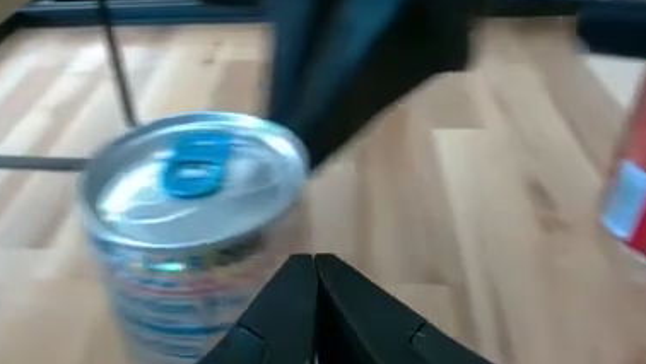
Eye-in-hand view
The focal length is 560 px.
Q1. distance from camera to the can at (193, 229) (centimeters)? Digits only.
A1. 13.0

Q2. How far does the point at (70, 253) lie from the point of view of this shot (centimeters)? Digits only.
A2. 29.2

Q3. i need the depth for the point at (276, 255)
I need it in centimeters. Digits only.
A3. 14.0

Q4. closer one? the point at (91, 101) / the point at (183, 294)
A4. point at (183, 294)

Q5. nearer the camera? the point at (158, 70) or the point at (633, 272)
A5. point at (633, 272)

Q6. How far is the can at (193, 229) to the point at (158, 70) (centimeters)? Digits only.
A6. 37.9

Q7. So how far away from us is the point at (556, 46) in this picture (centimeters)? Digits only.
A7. 49.3

